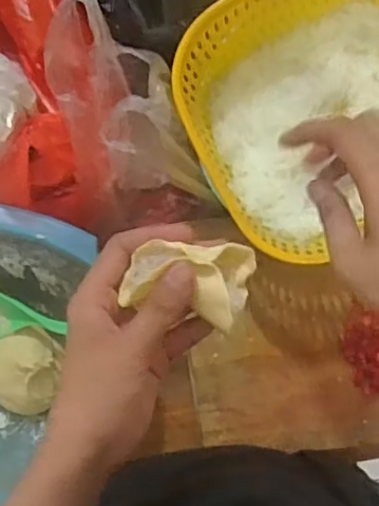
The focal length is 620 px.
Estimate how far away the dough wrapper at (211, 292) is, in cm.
34.6
